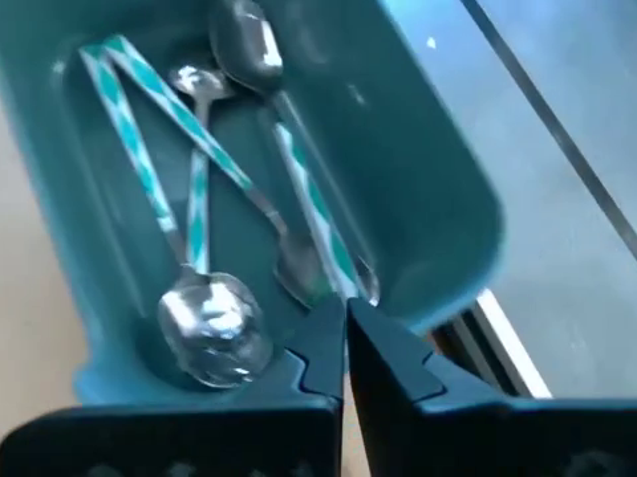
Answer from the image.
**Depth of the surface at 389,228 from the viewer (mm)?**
Approx. 198 millimeters

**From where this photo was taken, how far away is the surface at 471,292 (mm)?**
Approx. 145 millimeters

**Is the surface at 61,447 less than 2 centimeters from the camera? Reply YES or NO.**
NO

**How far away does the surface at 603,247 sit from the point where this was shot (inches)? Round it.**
Approx. 31 inches

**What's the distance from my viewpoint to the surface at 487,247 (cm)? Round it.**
Approx. 15 centimeters

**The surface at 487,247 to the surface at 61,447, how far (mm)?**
Approx. 145 millimeters

